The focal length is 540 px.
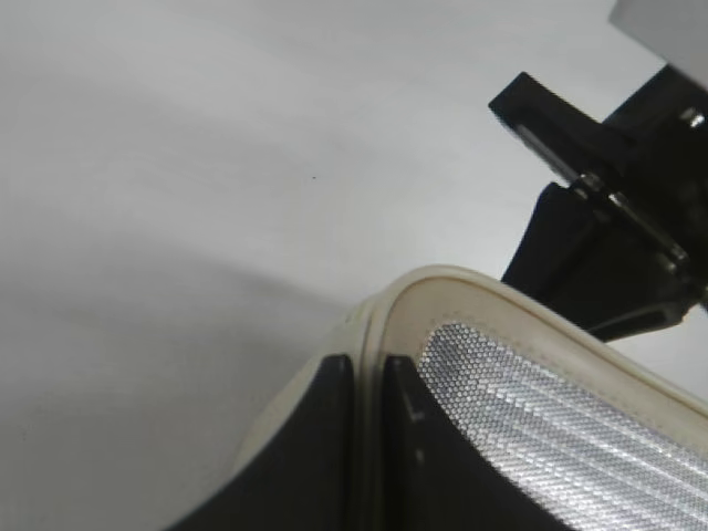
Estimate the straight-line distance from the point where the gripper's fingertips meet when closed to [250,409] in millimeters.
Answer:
141

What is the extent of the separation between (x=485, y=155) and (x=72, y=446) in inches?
10.90

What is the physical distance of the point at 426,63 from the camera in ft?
1.226

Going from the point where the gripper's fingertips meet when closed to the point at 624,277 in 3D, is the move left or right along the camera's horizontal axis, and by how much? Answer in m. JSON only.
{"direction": "right", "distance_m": 0.086}

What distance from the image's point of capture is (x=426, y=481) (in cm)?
7.2

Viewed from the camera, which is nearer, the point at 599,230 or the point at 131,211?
the point at 599,230

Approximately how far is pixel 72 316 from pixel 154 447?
0.222 ft

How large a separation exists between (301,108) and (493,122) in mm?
134

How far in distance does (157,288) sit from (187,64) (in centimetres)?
13.7

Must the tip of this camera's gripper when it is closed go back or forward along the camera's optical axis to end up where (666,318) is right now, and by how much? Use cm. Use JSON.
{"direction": "forward", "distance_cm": 6.1}

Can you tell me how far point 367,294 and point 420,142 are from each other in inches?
4.43

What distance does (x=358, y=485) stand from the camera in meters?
0.095

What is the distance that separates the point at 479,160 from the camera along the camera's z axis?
1.152 feet

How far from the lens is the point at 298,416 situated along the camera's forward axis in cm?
9.1

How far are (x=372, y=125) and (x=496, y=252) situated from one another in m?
0.108

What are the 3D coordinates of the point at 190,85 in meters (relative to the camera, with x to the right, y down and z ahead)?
(-0.093, -0.092, 0.310)

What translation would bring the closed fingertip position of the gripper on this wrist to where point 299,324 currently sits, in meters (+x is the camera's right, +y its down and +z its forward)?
(-0.030, 0.003, 0.150)

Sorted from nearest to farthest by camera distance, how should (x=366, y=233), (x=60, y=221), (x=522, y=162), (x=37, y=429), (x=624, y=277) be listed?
(x=624, y=277) → (x=37, y=429) → (x=60, y=221) → (x=366, y=233) → (x=522, y=162)

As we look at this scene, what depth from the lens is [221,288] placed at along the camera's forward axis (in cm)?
26.6

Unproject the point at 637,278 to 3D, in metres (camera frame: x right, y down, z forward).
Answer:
(0.092, 0.010, 0.179)

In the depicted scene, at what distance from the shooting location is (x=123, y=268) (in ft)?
0.842

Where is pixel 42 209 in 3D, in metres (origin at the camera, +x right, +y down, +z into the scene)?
(-0.146, -0.018, 0.258)

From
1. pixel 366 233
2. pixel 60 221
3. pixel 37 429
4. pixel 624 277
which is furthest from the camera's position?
pixel 366 233

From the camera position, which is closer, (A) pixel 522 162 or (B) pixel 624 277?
(B) pixel 624 277

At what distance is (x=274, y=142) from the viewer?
0.311 m

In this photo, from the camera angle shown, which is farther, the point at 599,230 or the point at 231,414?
the point at 231,414

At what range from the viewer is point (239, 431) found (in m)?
0.241
